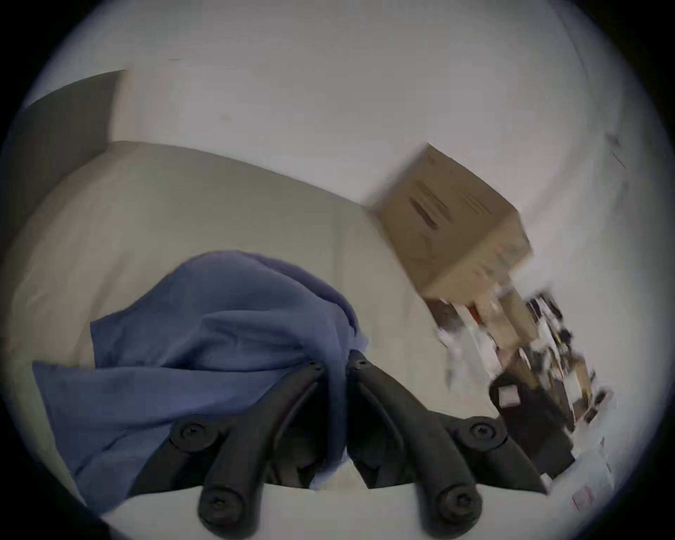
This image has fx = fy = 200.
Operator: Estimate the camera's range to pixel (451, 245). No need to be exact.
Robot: About 0.67 metres
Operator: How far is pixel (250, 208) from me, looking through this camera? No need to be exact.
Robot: About 0.55 metres
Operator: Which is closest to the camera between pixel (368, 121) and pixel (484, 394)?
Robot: Pixel (484, 394)
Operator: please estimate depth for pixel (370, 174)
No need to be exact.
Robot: About 0.92 metres
